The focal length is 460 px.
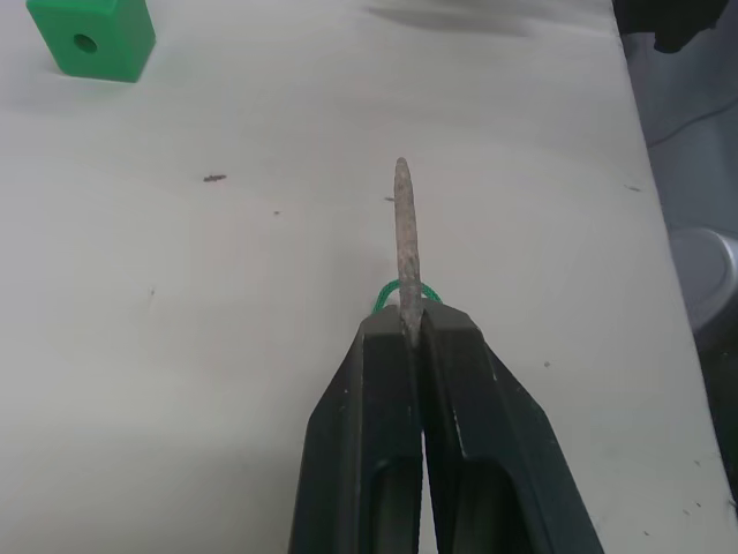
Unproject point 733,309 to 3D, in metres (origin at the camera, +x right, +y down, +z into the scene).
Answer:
(0.220, 0.020, 0.269)

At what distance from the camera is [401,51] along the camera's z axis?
0.198 meters

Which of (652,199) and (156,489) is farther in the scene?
(652,199)

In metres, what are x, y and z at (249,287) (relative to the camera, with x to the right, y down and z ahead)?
(-0.035, 0.003, 0.133)

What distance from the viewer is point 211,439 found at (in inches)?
4.38

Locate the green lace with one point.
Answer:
[429, 291]

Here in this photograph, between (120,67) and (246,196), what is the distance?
7.3 centimetres

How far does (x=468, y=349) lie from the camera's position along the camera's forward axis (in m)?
0.073

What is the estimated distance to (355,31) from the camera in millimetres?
201

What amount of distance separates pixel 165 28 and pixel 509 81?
0.148 meters

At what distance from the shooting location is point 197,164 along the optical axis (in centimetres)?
15.4

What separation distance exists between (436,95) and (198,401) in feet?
0.478

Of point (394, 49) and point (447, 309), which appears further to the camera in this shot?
point (394, 49)

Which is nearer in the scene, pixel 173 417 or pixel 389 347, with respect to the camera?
pixel 389 347

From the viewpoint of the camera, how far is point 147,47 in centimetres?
17.6

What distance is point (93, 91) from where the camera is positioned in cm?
16.6

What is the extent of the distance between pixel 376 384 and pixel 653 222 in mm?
149

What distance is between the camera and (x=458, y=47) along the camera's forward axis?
0.204m
